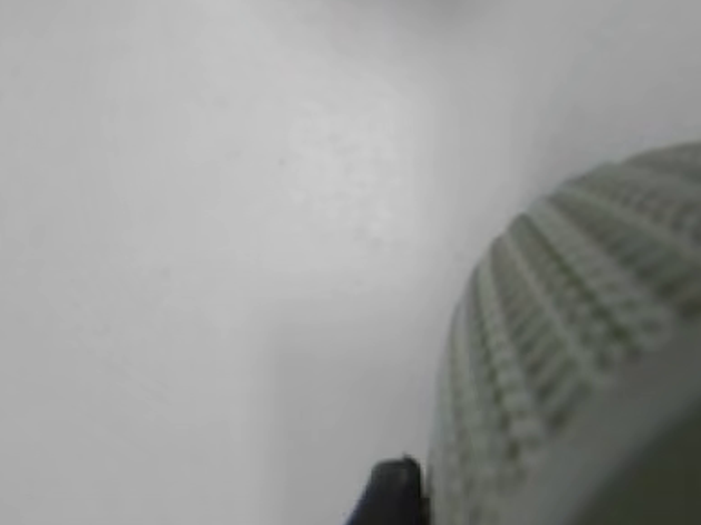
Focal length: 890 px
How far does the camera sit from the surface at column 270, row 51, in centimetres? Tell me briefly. The z-distance from the camera to the surface at column 270, row 51 is 19.6 centimetres.
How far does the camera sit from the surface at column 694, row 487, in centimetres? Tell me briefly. The z-distance from the camera to the surface at column 694, row 487 is 18.0 centimetres.
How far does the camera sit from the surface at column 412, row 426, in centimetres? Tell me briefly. The z-distance from the camera to the surface at column 412, row 426 is 20.0 centimetres.
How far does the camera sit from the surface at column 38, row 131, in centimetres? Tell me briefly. The z-distance from the camera to the surface at column 38, row 131 is 20.7 centimetres.
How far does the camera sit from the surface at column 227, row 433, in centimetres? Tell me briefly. The z-distance from the camera to the surface at column 227, row 433 is 20.8 centimetres.
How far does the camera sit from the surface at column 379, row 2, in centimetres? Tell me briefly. The z-distance from the camera to the surface at column 379, row 2 is 19.0 centimetres.
